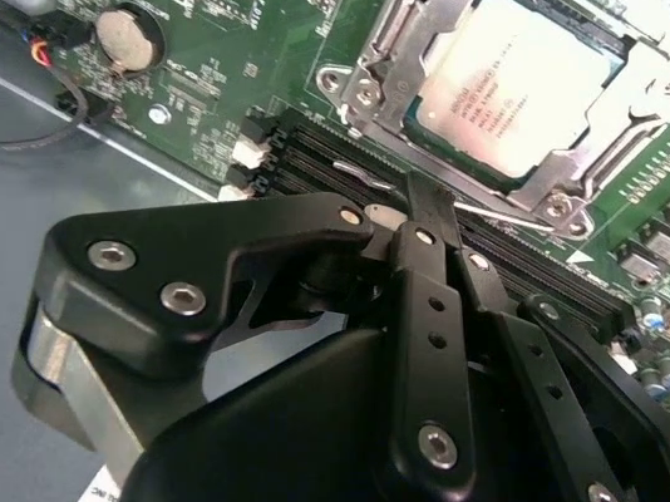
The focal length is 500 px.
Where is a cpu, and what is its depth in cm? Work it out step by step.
Pixel: (520, 88)
Endpoints: (469, 156), (558, 25)
Apparent size = √((558 - 469)² + (156 - 25)²) = 158 px
Actual size ≈ 4.4 cm
Distance = focal length × actual size / apparent size = 500 × 4.4 / 158 = 13.9 cm
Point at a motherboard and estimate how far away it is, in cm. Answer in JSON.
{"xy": [237, 4], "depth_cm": 15.2}
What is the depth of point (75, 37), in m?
0.166
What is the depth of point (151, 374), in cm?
6.9
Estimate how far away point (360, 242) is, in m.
0.111
